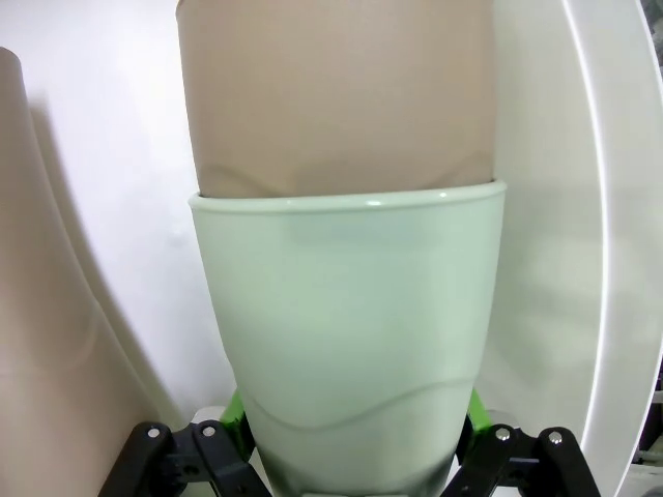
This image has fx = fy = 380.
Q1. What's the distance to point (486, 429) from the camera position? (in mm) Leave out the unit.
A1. 91

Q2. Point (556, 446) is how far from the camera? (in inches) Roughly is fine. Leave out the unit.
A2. 3

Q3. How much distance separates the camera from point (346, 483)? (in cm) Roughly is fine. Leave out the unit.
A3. 8

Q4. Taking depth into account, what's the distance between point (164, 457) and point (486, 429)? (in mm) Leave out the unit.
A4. 88

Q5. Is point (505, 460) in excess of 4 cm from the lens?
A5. Yep

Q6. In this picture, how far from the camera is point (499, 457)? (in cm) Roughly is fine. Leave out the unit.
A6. 8

